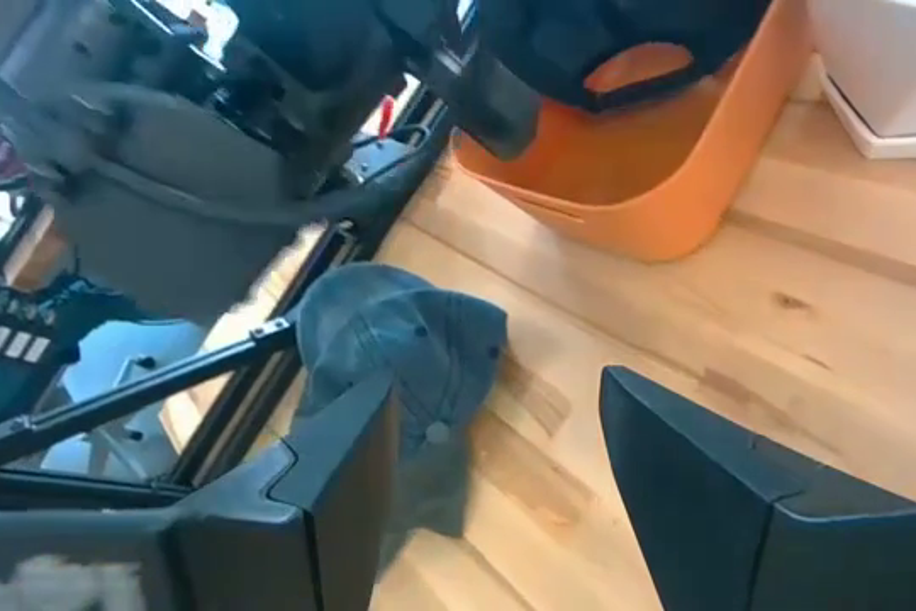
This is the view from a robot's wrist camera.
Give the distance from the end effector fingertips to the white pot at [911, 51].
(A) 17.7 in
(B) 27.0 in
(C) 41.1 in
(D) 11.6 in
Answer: (D)
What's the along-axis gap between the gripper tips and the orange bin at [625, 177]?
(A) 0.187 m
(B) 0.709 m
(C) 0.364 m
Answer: (C)
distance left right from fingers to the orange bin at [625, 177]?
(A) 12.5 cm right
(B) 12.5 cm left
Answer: (A)
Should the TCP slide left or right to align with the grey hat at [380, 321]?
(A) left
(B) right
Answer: (A)
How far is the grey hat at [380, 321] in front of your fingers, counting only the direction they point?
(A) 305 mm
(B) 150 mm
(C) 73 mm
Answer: (A)
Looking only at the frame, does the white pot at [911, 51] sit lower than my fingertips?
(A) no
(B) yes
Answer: (A)
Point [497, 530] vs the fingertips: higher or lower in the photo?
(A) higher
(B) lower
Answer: (B)
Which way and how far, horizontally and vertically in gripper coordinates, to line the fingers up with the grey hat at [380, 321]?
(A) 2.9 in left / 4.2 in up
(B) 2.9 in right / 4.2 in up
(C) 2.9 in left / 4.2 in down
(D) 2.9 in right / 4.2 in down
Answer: (C)
